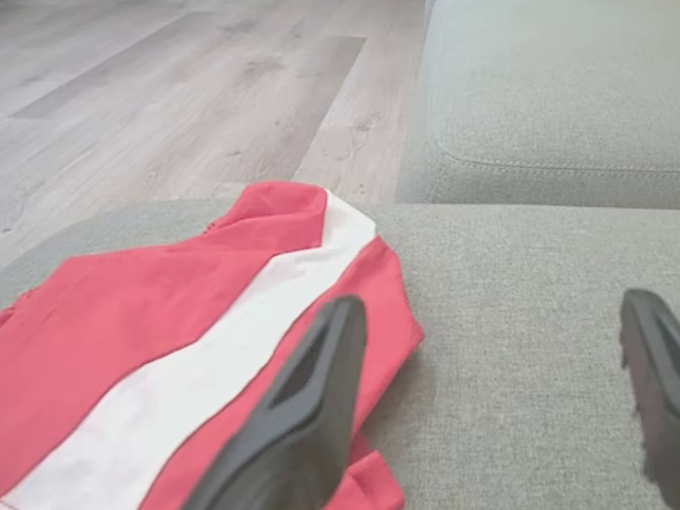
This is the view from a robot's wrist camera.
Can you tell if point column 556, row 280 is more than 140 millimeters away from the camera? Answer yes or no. yes
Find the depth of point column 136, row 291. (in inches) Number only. 12.5
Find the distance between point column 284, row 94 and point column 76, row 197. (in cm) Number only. 67.7
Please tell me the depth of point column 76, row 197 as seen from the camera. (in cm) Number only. 133.9
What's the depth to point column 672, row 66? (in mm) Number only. 724
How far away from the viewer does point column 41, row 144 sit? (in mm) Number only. 1565
